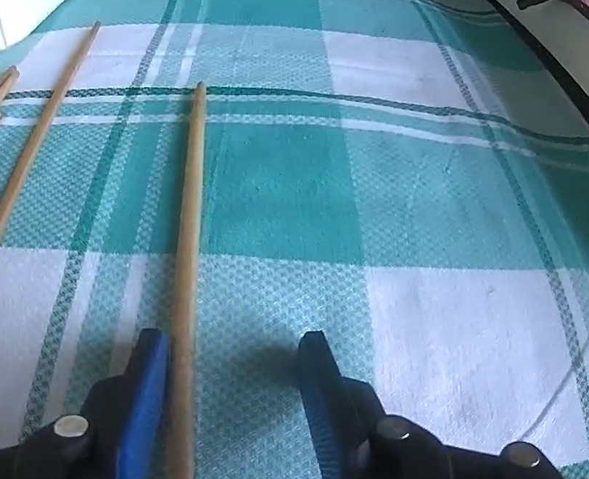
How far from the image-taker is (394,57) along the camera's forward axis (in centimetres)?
24.7

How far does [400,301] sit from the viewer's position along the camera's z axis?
144mm

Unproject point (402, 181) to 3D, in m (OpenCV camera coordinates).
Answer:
(0.045, -0.024, 0.180)

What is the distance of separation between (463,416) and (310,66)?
7.24 inches

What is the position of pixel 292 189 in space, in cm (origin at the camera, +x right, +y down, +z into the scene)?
(-0.1, -1.9, 16.8)

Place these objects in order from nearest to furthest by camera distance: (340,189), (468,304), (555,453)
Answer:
1. (555,453)
2. (468,304)
3. (340,189)

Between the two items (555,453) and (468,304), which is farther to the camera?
(468,304)

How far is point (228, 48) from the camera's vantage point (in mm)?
230

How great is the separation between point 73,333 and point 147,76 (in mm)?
140

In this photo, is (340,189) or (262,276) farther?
(340,189)

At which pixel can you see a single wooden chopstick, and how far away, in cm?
(192, 231), 14.8 cm

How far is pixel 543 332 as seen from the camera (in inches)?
5.62

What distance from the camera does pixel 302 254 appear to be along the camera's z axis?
15.1 centimetres

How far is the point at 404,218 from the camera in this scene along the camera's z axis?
167 mm

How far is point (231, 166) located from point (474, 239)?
0.326 feet

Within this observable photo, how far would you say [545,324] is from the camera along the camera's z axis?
0.145 metres

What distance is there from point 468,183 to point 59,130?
0.182m

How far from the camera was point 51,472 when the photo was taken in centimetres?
5.9
